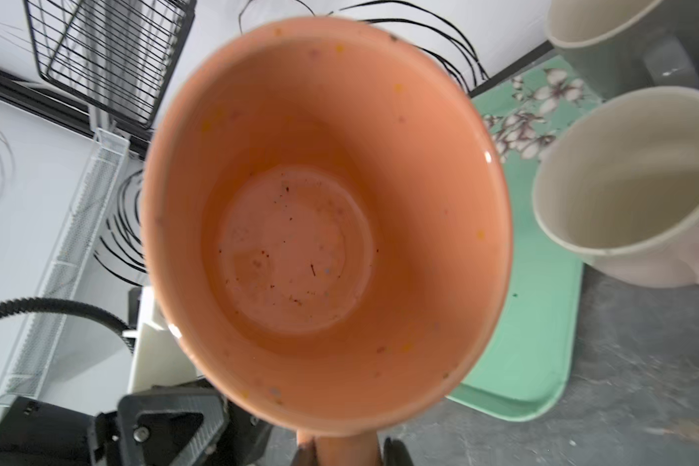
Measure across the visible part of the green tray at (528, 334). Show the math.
Physical size ≈ 31.2 cm
Edge pixels: (508, 420), (540, 61)
Size in pixels = √((540 − 508)² + (420 − 61)²) = 360 px
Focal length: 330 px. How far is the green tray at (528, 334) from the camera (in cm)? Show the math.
Distance from the camera = focal length × physical size ÷ size in pixels = 330 × 31.2 ÷ 360 = 28.6 cm
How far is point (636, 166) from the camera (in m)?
0.209
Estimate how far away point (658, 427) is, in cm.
20.1
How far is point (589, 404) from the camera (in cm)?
23.1
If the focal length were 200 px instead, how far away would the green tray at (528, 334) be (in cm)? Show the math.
Distance from the camera = focal length × physical size ÷ size in pixels = 200 × 31.2 ÷ 360 = 17.3 cm
